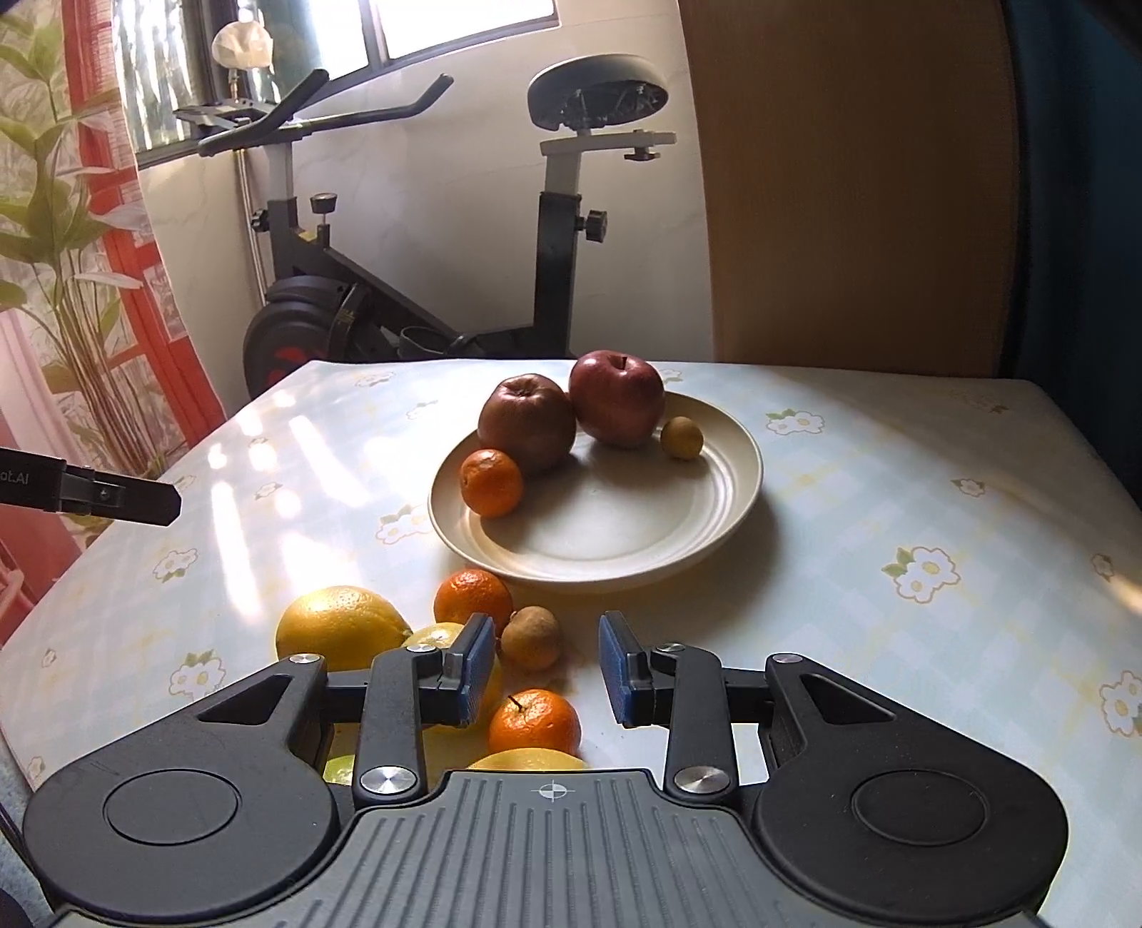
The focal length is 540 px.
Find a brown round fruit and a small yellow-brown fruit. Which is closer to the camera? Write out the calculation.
Brown round fruit: at (530, 637), depth ~ 22.5 cm
Small yellow-brown fruit: at (682, 437), depth ~ 32.7 cm
Compare the depths: 22.5 < 32.7
Closer to the camera: brown round fruit
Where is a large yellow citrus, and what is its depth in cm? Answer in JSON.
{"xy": [336, 625], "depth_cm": 20.9}
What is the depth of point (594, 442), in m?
0.37
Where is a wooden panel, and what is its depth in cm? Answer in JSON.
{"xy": [857, 178], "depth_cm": 34.3}
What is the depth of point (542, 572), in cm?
28.0
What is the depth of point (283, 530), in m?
0.36
